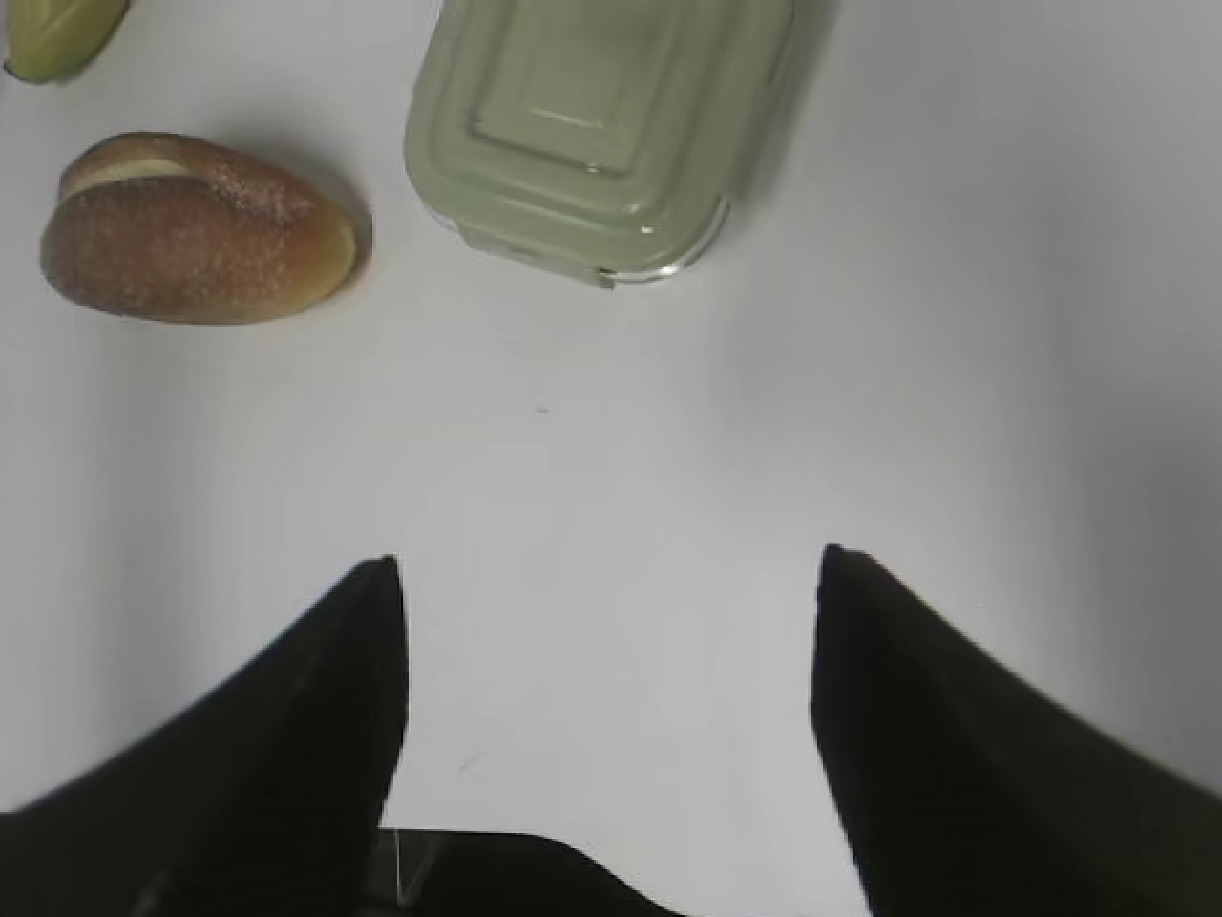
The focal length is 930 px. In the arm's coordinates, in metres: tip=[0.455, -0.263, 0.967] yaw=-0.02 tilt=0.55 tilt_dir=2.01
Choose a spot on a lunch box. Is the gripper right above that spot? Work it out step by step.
Lunch box: pixel (594, 125)
Where the gripper would land: (746, 537)
Gap right in the picture ≈ -0.034 m
Gap up in the picture ≈ 0.115 m
Picture right, in the arm's axes = (cos(yaw), sin(yaw)) = (cos(-0.02), sin(-0.02)) = (1.000, -0.020)
Picture up, in the arm's axes = (-sin(yaw), cos(yaw)) = (0.020, 1.000)
Move = gap right × picture right + gap up × picture up = -0.034 × (1.000, -0.020) + 0.115 × (0.020, 1.000) = (-0.032, 0.116) m
Target = tip + move = (0.455, -0.263) + (-0.032, 0.116) = (0.423, -0.147) m
Distance to move = √((-0.032)² + 0.116²) = 0.120 m
Lined up (within 0.02 m)? 0.120 ≥ 0.02, so no
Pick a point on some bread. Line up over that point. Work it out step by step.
Bread: pixel (193, 230)
Where the gripper would land: (746, 537)
Gap right in the picture ≈ -0.169 m
Gap up in the picture ≈ 0.099 m
Picture right, in the arm's axes = (cos(yaw), sin(yaw)) = (cos(-0.02), sin(-0.02)) = (1.000, -0.020)
Picture up, in the arm's axes = (-sin(yaw), cos(yaw)) = (0.020, 1.000)
Move = gap right × picture right + gap up × picture up = -0.169 × (1.000, -0.020) + 0.099 × (0.020, 1.000) = (-0.167, 0.102) m
Target = tip + move = (0.455, -0.263) + (-0.167, 0.102) = (0.288, -0.161) m
Distance to move = √((-0.167)² + 0.102²) = 0.196 m
Lined up before the move (within 0.02 m)? 0.196 ≥ 0.02, so no
